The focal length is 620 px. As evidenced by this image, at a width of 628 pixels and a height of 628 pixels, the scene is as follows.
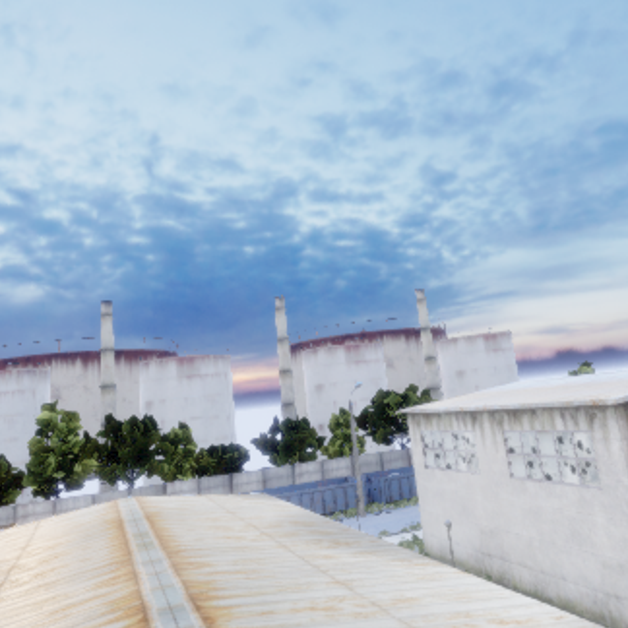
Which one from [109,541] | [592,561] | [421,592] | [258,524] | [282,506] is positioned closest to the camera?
[421,592]

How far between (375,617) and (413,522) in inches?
1454

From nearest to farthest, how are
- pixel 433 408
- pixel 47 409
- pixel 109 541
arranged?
pixel 109 541 < pixel 433 408 < pixel 47 409

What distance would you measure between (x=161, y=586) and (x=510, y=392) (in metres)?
24.1

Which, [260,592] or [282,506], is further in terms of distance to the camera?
[282,506]

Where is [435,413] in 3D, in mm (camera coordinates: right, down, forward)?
(6708, 5347, 34500)

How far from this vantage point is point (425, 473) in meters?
36.0

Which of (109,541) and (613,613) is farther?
(613,613)

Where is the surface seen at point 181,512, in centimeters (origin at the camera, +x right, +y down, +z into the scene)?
(-499, 747, 2490)

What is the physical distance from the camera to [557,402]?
965 inches

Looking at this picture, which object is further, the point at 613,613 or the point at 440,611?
the point at 613,613

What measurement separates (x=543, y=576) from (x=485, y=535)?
162 inches

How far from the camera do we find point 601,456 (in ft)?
75.8

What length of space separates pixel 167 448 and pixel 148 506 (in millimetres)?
34324

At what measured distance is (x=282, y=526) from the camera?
21.6 meters

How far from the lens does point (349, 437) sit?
6659 cm

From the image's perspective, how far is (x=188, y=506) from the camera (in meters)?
26.7

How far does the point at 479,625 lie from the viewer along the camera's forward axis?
35.7 feet

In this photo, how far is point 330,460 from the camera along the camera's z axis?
61.4 meters

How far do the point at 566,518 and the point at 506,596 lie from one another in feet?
46.5

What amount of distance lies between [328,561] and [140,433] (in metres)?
46.9

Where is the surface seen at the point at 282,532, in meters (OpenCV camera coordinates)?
(-0.93, 6.73, 20.38)

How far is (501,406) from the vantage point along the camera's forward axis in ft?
92.0
